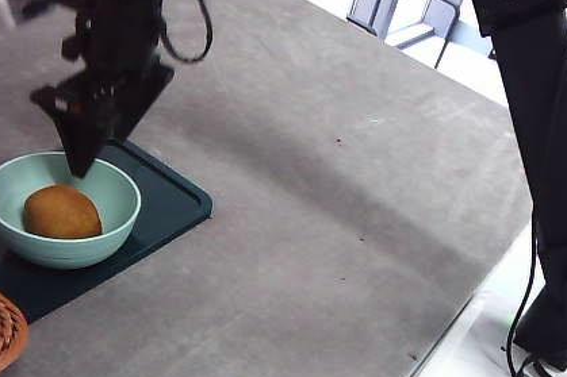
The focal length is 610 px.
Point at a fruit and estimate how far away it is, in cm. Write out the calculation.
Location: (62, 212)
Edges: (25, 211), (96, 211)
Apparent size = 96 − 25 = 71 px
Physical size ≈ 5.7 cm
Distance = focal length × physical size / apparent size = 610 × 5.7 / 71 = 49.0 cm
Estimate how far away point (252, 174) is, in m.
0.705
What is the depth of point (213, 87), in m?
0.830
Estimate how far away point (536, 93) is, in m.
0.490
